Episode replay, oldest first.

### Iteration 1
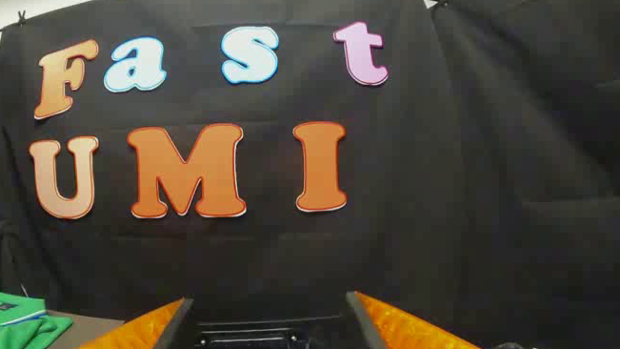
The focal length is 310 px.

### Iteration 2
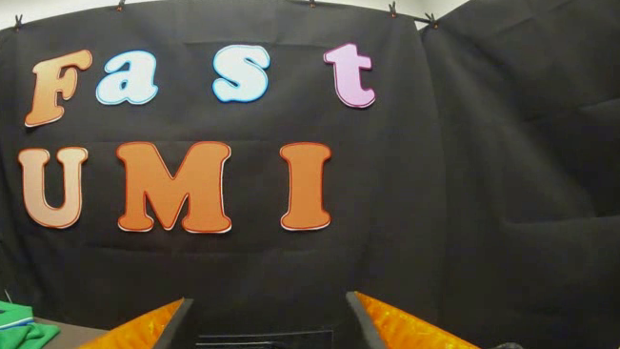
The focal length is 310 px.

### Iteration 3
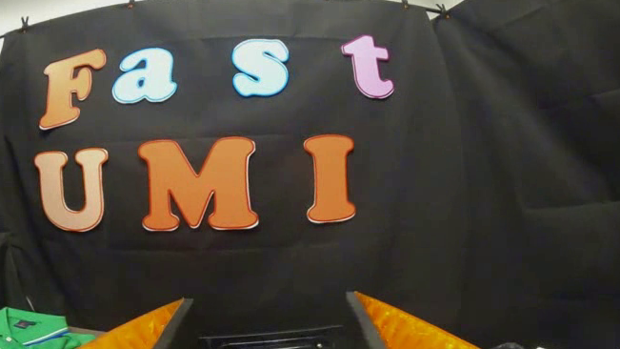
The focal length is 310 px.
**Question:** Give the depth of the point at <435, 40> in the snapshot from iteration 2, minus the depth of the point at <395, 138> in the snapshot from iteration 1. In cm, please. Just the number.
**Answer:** 17.0

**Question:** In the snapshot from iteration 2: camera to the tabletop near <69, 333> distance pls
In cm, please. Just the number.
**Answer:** 36.7

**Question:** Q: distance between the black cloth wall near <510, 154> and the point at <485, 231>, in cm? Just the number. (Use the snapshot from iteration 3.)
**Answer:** 33.1

